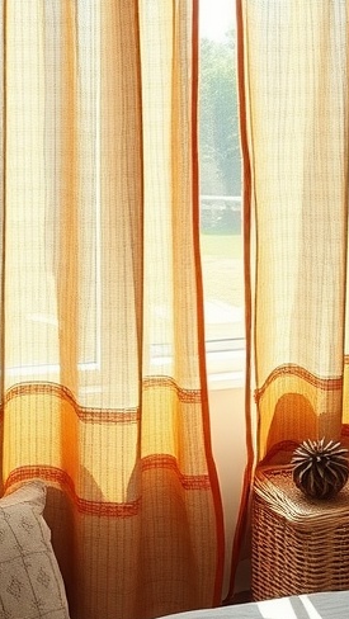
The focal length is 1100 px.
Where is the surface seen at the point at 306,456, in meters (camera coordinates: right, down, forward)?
(0.32, 0.36, 2.72)

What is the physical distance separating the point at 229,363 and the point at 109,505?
554 mm

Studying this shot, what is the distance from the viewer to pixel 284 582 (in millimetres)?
2723

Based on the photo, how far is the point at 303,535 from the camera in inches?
103

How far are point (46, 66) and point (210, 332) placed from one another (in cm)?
89

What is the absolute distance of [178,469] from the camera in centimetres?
289

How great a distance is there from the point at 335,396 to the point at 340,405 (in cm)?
3

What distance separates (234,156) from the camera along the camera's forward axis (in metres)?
3.09

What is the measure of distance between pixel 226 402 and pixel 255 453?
0.17 m

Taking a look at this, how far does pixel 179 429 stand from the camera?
2858 mm

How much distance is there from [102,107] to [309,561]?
119 centimetres

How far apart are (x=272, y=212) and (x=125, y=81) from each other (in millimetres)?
536

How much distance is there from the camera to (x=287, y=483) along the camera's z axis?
285cm

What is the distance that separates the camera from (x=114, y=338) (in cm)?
273

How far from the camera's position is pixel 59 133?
8.77 ft

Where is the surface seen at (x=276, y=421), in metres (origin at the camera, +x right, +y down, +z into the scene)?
(0.28, 0.30, 3.01)

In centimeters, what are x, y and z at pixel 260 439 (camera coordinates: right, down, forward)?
(23, 35, 299)

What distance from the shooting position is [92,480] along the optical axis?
2.77 m
